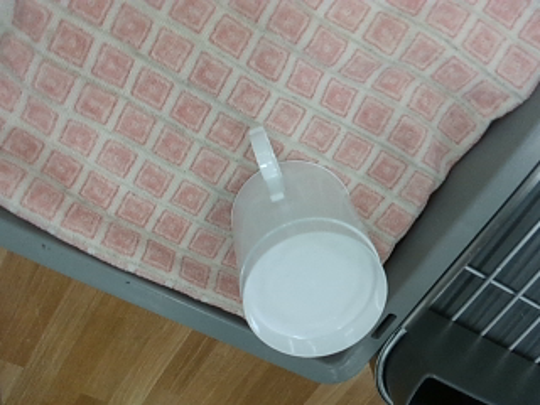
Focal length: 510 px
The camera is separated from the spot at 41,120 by 27.5 cm.
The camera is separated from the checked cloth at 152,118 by 27.6 cm.
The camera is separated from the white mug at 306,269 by 23.0 cm.
